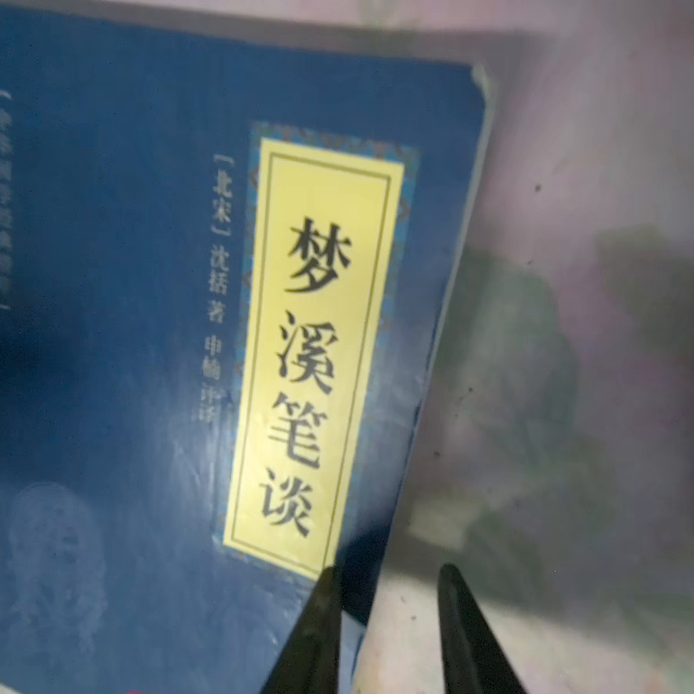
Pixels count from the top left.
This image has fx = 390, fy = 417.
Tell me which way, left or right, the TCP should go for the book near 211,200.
Left.
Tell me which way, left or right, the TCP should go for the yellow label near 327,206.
Left.
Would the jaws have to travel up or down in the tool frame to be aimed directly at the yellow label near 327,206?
Up.
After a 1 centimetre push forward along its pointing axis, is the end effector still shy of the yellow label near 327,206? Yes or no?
Yes.
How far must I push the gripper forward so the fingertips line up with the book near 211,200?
Approx. 3.0 centimetres.
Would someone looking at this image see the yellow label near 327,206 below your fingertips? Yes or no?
No.
